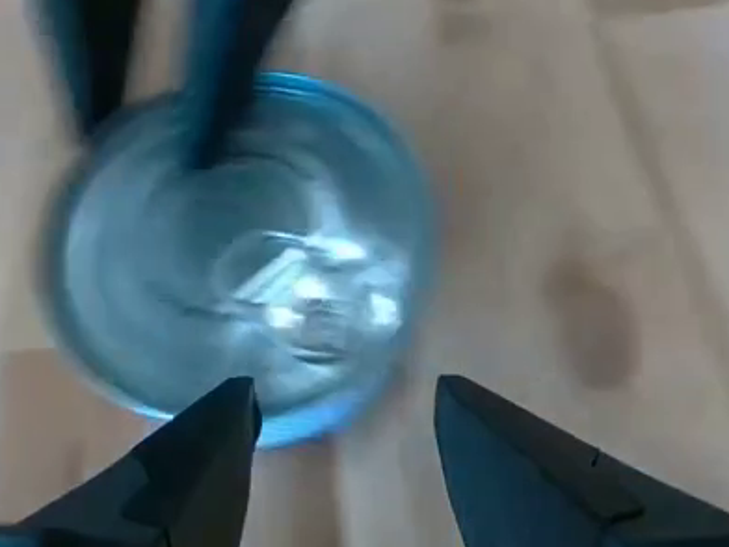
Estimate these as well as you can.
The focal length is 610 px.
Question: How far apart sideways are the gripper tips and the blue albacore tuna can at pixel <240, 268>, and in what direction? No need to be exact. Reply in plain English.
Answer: Seen from the wrist camera, the blue albacore tuna can at pixel <240, 268> is offset from the fingertips by 2 cm to the left.

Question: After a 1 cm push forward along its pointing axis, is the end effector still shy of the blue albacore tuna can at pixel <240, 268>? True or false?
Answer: true

